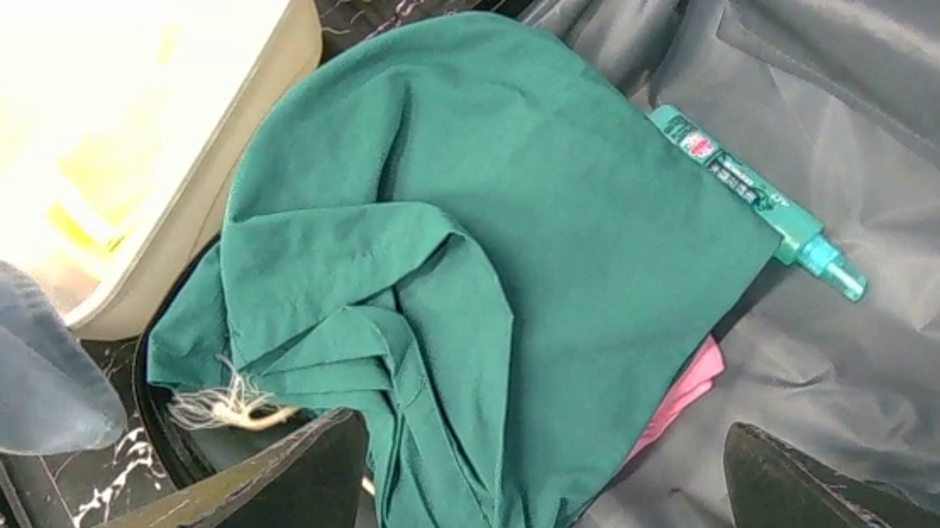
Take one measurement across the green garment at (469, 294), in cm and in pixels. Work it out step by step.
Physical size ≈ 24.1 cm
Edge pixels: (255, 137), (645, 424)
Size in pixels = sqrt((645 - 255)^2 + (424 - 137)^2) = 484 px
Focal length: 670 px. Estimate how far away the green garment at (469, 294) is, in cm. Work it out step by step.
Depth = focal length * physical size / size in pixels = 670 * 24.1 / 484 = 33.4 cm
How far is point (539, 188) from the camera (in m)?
0.341
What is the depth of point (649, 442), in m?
0.391
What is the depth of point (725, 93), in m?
0.416
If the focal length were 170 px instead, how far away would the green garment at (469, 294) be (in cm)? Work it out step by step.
Depth = focal length * physical size / size in pixels = 170 * 24.1 / 484 = 8.5 cm
